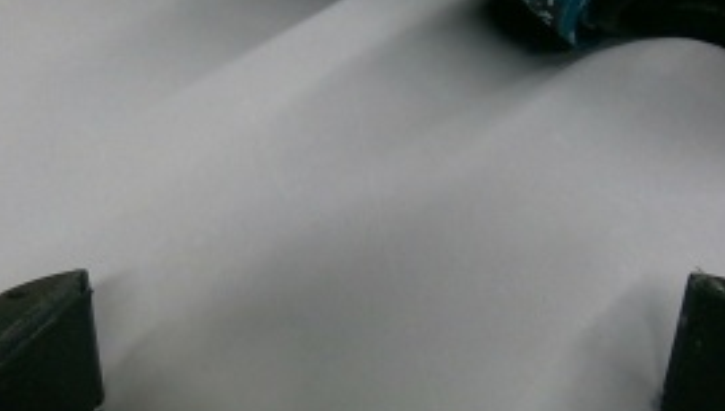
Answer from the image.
Of the spot at pixel [339, 339] and the spot at pixel [557, 200], the one in front from the camera's view is the spot at pixel [339, 339].
Of the spot at pixel [208, 17] and the spot at pixel [688, 237], the one with the larger depth is the spot at pixel [208, 17].
In this photo, of the spot at pixel [557, 224] and the spot at pixel [699, 47], the one closer to the camera is the spot at pixel [557, 224].
The estimated distance from the spot at pixel [557, 224] to the spot at pixel [208, 17] is 9.5cm.
Relative to the camera, the spot at pixel [224, 251] sits at a depth of 10.9cm.
Straight-line distance, the spot at pixel [699, 47] to the spot at pixel [688, 237]: 6.4cm.
